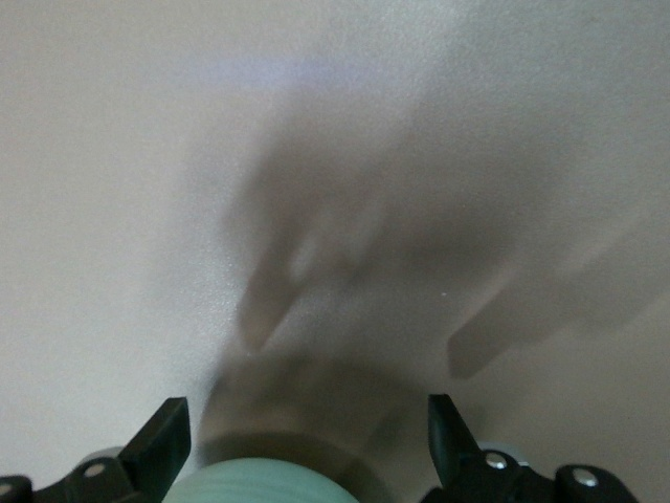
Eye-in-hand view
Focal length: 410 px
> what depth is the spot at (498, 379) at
16.1 centimetres or so.
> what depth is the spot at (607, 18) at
10.9 centimetres or so.
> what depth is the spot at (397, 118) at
12.8 centimetres or so.
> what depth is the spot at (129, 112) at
14.0 centimetres or so.
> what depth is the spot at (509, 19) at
11.2 centimetres or so.
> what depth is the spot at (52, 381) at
20.2 centimetres or so.
